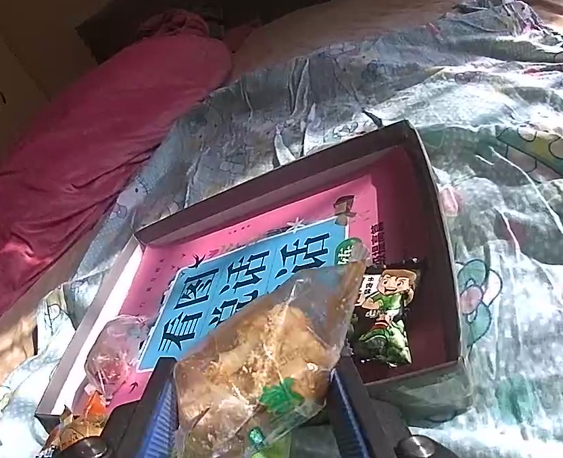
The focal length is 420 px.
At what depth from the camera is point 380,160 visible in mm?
331

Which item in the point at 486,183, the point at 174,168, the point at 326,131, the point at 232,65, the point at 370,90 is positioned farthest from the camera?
the point at 232,65

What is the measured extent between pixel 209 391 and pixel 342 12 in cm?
127.9

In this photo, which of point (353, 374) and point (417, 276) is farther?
point (417, 276)

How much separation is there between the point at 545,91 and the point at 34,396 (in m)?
0.531

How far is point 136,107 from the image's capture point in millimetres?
874

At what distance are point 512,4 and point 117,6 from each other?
2333 millimetres

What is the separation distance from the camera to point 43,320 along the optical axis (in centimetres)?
43.3

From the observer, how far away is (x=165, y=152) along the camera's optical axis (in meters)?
0.700

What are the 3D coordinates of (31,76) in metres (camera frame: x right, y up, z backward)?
(-1.856, 1.191, -2.575)

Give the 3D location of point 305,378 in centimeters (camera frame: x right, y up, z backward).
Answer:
(0.7, -4.1, -10.9)

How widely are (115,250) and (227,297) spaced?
10.91 inches

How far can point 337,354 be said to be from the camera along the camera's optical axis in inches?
4.51

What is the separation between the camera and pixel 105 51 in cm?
230.4

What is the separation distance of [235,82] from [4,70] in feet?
8.913

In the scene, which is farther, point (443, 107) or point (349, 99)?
point (349, 99)

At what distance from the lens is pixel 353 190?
32.9 centimetres

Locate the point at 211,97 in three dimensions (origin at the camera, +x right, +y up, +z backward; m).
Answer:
(-0.122, 0.234, -0.706)

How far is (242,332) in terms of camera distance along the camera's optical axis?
12.3 centimetres

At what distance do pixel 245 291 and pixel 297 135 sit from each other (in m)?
0.256

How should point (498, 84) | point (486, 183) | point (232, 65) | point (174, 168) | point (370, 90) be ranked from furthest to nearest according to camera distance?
point (232, 65), point (174, 168), point (370, 90), point (498, 84), point (486, 183)

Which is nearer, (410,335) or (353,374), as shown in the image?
(353,374)

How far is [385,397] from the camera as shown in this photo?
15.8 centimetres
